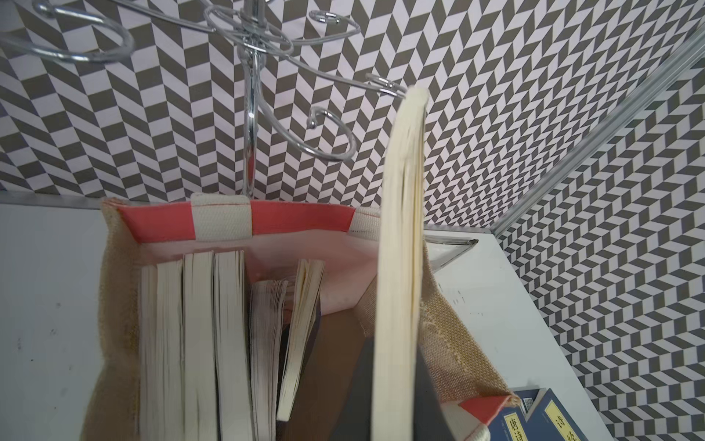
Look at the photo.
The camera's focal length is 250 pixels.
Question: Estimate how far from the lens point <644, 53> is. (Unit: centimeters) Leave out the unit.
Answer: 46.9

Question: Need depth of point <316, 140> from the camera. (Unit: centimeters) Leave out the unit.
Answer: 44.1

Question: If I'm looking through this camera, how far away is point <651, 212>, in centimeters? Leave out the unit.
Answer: 52.3

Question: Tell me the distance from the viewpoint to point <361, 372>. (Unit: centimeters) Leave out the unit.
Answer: 7.0

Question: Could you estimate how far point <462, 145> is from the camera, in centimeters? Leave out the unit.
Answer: 52.8

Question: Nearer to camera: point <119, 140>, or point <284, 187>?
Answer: point <119, 140>

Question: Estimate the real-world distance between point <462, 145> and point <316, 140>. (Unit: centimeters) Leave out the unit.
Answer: 30.7

